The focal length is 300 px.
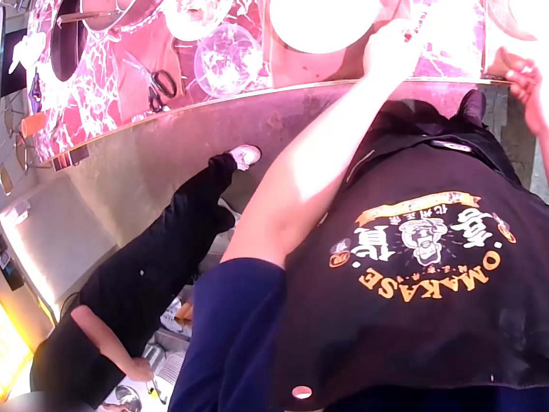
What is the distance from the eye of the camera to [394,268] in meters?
0.21

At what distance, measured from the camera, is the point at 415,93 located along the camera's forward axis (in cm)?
109.0

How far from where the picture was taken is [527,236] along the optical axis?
18.5 centimetres

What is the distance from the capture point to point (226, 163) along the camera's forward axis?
1.52m

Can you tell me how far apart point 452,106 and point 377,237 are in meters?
1.13

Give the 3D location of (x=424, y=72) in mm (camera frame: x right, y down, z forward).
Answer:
(242, -239, 426)

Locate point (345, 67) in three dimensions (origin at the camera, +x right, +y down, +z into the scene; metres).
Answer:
(0.111, -0.249, 0.479)

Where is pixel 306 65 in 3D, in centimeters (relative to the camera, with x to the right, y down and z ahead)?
(4.3, -25.9, 50.5)

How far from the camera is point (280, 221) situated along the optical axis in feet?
1.07

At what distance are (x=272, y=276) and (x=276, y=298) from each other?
3.2 cm

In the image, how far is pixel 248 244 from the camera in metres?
0.32

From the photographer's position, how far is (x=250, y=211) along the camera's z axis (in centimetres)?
34.2

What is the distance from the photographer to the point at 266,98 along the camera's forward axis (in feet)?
4.51

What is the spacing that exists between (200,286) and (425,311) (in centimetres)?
22.3

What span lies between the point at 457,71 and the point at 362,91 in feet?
0.70

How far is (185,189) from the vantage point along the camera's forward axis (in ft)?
4.19
